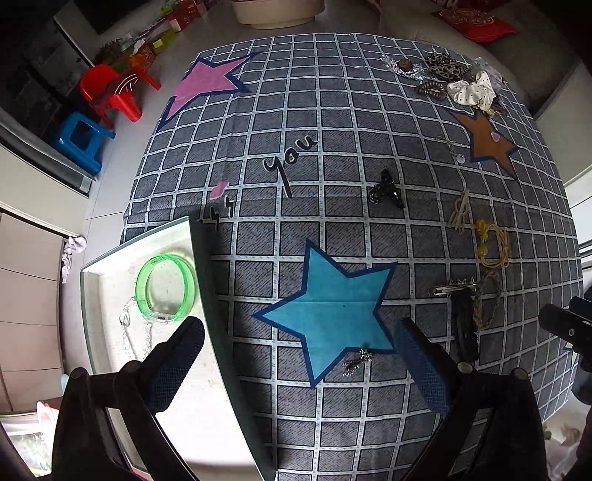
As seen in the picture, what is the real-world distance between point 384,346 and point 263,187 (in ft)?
0.636

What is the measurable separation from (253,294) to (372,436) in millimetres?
187

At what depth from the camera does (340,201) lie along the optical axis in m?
0.216

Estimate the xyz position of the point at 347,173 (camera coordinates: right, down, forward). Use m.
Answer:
(0.050, -0.082, 0.222)

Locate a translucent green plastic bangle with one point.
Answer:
(165, 289)

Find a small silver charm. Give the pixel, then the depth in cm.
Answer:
(357, 363), 18.3 cm

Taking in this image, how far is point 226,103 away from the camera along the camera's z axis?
0.869ft

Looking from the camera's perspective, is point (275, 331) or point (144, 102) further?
point (144, 102)

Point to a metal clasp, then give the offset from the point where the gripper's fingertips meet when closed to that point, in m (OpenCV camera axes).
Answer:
[124, 320], offset (-0.210, 0.047, 0.077)

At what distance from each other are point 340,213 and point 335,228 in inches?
0.65

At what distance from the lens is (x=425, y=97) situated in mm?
239

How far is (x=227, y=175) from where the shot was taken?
0.770 ft

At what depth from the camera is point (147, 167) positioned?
0.256m

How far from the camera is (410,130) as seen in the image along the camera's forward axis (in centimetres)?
22.7

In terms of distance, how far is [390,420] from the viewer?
0.542ft

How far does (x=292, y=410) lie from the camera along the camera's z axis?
0.178m

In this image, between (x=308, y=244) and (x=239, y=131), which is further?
(x=239, y=131)

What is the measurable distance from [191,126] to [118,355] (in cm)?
32.5

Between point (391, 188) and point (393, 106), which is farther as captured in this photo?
point (393, 106)

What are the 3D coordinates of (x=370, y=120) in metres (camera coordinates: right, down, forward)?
(0.088, -0.161, 0.234)
